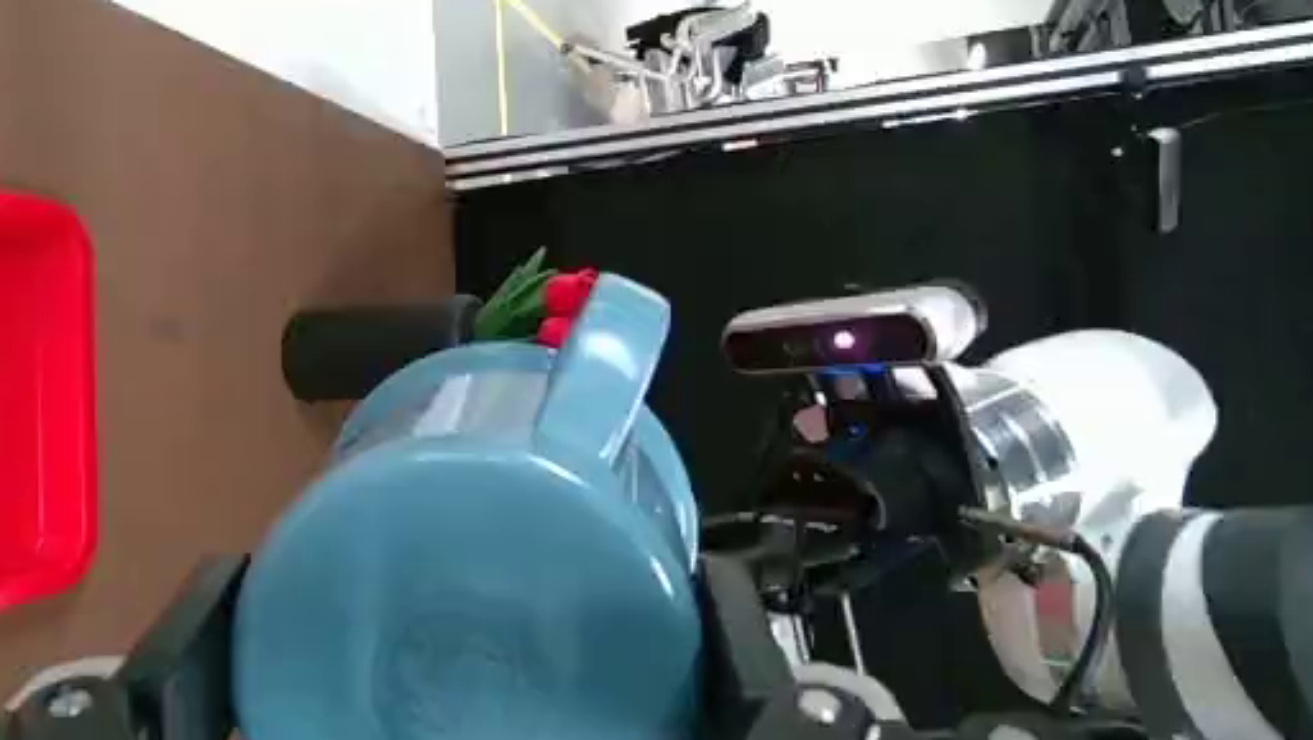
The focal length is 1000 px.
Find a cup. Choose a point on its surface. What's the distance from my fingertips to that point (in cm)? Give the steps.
Where the fingertips would meet: pixel (479, 592), depth ~ 15.6 cm
Cup: pixel (469, 626), depth ~ 13.1 cm
Forward = object depth - fingertip depth = 13.1 - 15.6 = -2.5 cm
Right of the fingertips ~ 0.0 cm
Down from the fingertips ~ -0.4 cm
Total distance = sqrt(forward**2 + right**2 + down**2) = sqrt((-2.5)**2 + 0.0**2 + (-0.4)**2) = 2.5 cm
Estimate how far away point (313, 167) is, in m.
1.060
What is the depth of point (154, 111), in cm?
83.2
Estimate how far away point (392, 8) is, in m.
1.280
